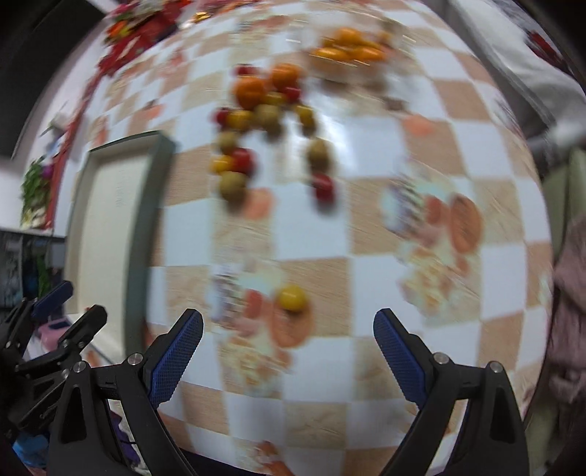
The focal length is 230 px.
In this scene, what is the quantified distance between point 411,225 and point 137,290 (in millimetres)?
279

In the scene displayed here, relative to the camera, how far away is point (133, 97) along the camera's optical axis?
279 millimetres

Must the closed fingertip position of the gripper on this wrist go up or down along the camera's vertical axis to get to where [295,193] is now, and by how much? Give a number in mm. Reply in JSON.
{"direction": "up", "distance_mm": 86}

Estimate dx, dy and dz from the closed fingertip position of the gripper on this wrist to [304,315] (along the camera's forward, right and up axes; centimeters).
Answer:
(5.3, 1.3, -1.8)

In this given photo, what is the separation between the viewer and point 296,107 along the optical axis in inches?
7.02

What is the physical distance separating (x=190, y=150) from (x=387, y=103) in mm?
220

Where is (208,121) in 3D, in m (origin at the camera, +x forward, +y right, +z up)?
(0.222, -0.093, 0.151)

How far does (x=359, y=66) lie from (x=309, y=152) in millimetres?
97

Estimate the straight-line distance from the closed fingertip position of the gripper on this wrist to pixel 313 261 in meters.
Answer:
0.06

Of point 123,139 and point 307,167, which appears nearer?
point 307,167

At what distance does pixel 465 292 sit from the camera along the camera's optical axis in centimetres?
14.9

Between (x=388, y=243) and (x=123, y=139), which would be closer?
(x=388, y=243)

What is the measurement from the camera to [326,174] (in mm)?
186

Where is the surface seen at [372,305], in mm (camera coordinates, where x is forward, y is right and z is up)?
(170, 69, -45)

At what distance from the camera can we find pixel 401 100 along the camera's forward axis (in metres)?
0.17

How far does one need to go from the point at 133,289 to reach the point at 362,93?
0.32 m

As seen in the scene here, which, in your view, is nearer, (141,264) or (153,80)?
(141,264)

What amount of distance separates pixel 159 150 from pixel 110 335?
10.50 inches

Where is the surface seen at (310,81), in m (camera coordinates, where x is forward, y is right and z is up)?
(0.198, 0.025, 0.186)

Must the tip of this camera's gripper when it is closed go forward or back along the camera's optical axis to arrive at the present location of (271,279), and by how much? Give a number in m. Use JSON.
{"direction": "forward", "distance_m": 0.062}

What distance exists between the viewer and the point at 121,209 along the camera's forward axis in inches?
9.48

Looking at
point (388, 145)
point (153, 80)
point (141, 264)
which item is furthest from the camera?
point (153, 80)

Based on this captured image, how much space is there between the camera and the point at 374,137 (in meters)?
0.18

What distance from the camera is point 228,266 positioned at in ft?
0.66

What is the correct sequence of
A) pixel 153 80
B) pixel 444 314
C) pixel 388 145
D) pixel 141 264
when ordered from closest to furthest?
pixel 444 314 < pixel 388 145 < pixel 141 264 < pixel 153 80

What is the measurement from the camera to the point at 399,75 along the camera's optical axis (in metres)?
0.17

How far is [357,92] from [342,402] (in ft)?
1.00
